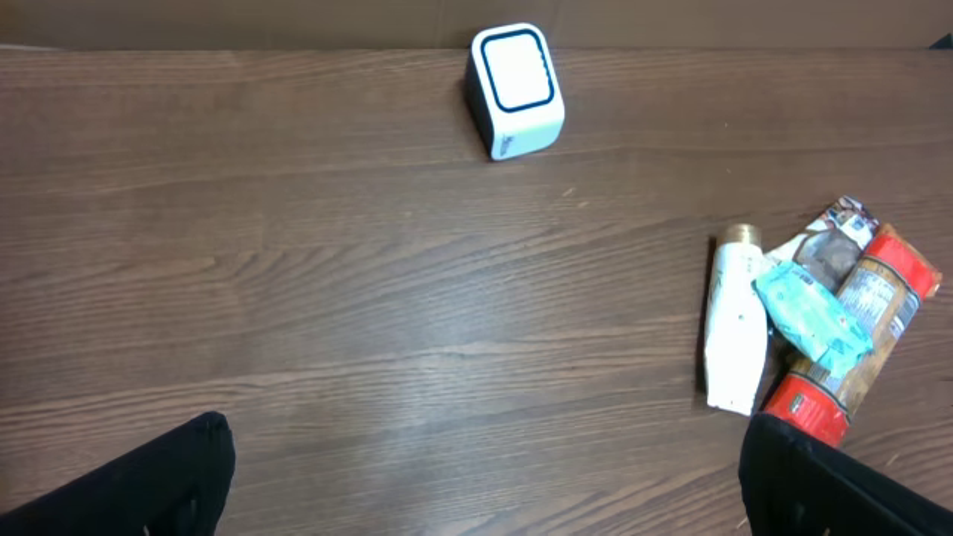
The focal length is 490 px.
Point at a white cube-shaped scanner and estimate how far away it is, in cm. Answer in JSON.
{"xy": [514, 97], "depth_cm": 52.7}
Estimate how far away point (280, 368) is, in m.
0.468
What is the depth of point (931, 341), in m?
0.609
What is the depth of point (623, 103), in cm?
63.9
